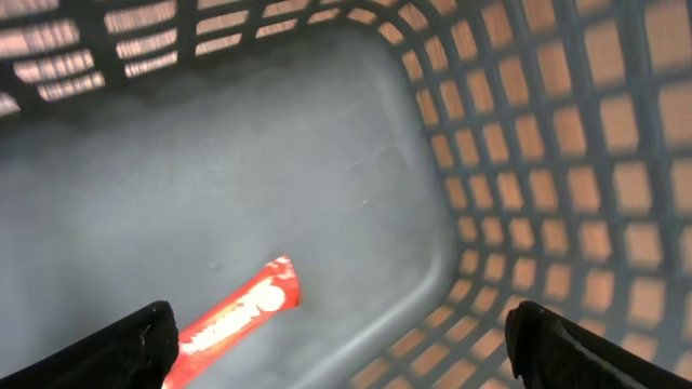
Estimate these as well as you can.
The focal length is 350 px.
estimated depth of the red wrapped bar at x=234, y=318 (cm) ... 21
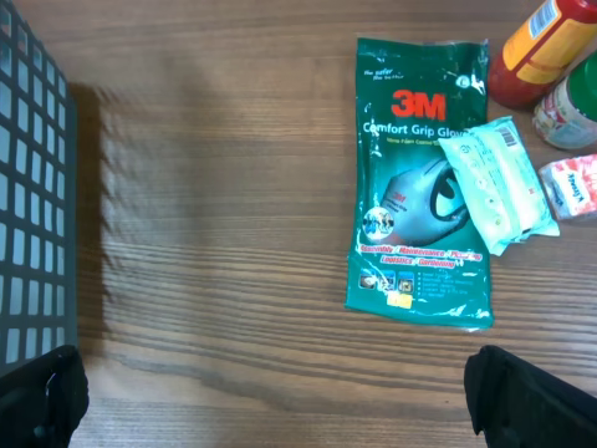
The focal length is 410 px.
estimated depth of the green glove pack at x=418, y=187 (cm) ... 40
